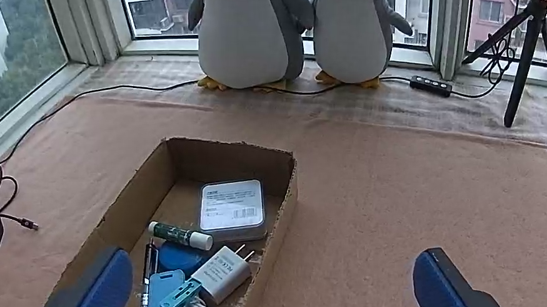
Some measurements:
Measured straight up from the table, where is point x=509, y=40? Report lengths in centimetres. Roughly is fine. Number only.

9

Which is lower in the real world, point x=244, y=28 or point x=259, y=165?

point x=259, y=165

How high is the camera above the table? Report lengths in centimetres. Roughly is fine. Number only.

33

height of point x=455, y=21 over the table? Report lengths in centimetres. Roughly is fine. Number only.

11

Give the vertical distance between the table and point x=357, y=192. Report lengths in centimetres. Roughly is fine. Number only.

0

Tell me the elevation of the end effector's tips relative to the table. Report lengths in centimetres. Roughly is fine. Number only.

22

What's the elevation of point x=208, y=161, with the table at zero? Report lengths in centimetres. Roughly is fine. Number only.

4

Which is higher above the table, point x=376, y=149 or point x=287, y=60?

point x=287, y=60

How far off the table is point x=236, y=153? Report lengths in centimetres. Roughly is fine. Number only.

5

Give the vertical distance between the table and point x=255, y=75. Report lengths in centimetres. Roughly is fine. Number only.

3

